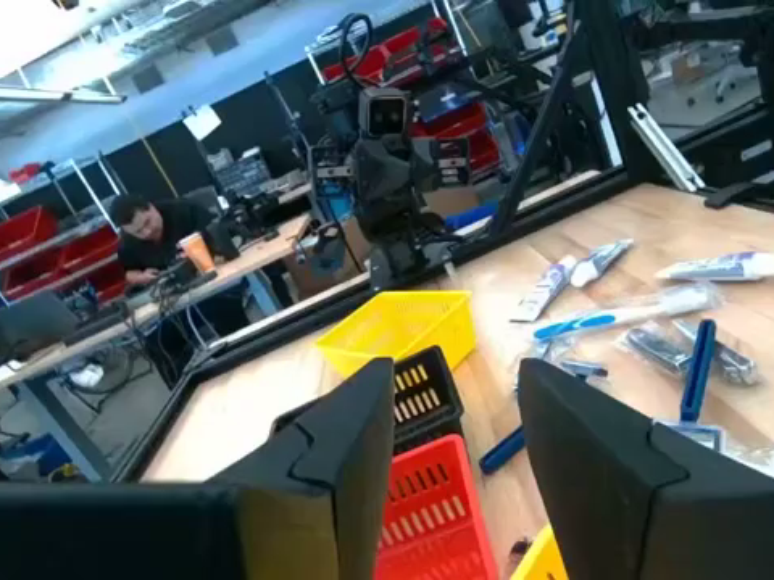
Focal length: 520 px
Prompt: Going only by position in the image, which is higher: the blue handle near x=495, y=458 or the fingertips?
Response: the fingertips

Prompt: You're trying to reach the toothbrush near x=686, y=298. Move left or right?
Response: right

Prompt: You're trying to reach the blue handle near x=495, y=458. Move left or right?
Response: right

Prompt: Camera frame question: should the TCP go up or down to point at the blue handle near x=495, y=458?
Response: down

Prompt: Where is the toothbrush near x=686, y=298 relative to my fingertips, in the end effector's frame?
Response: right: 20.9 cm / down: 9.0 cm / forward: 29.6 cm

